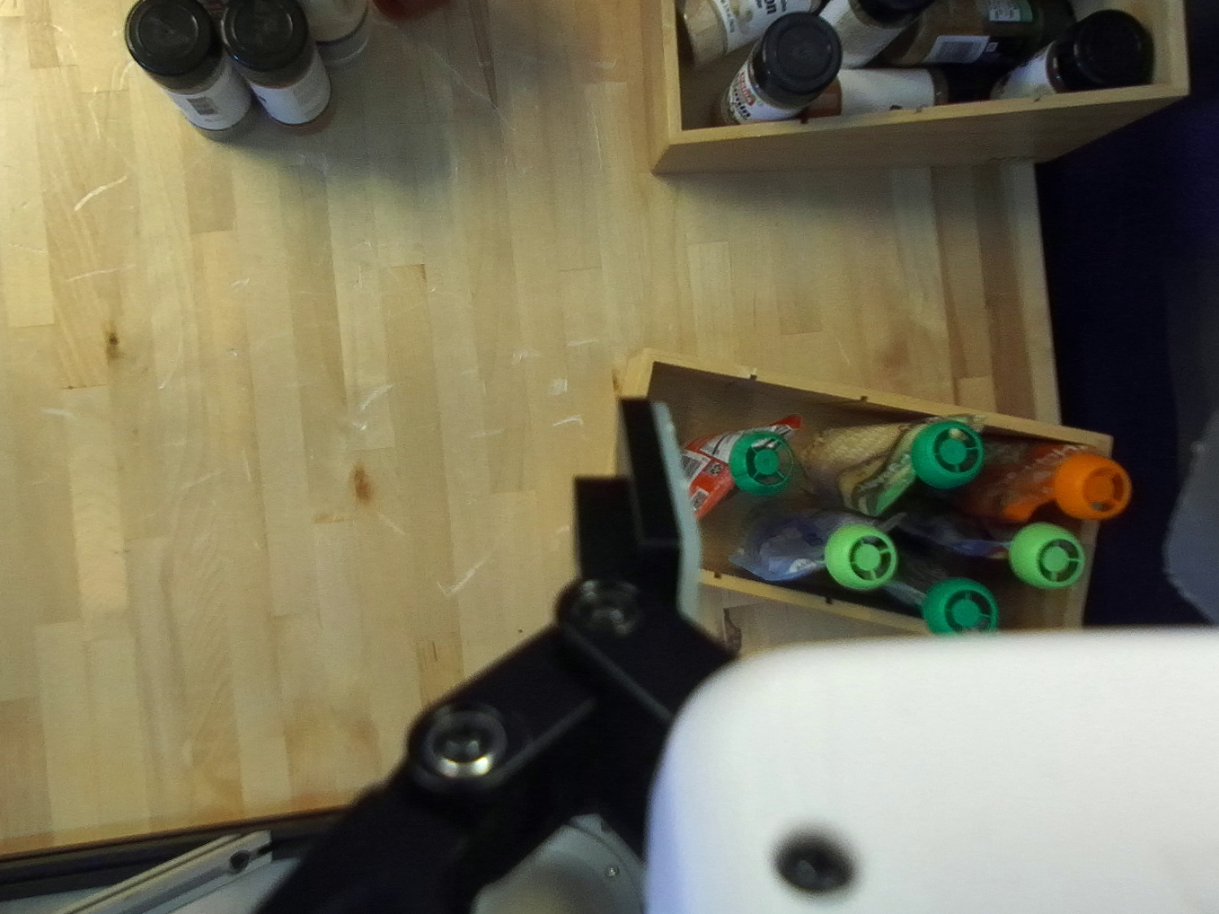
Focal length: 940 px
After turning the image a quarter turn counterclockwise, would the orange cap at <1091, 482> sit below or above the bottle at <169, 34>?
above
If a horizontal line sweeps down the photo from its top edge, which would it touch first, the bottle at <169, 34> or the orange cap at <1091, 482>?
the bottle
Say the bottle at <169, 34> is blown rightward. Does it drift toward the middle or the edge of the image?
the middle
